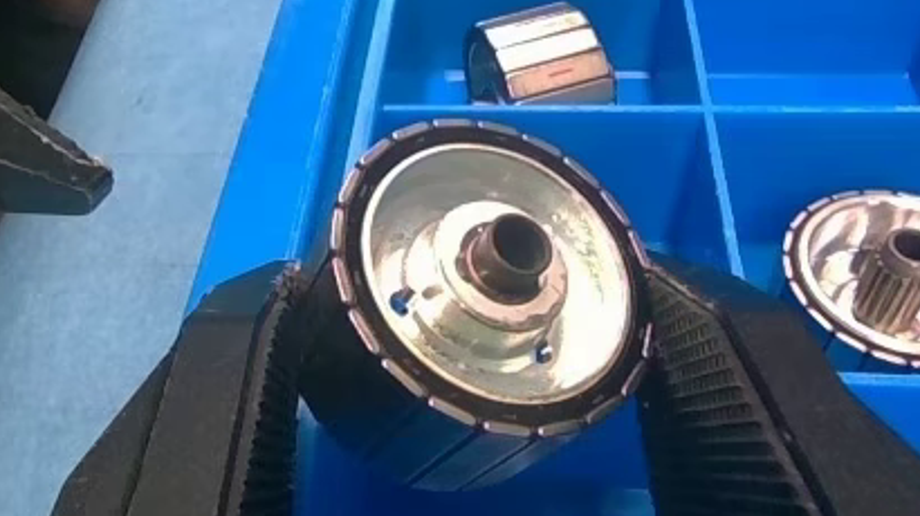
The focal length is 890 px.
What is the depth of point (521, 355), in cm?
8.7
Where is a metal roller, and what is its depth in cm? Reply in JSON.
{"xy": [479, 315], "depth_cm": 8.7}
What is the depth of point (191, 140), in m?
0.223
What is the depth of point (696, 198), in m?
0.152
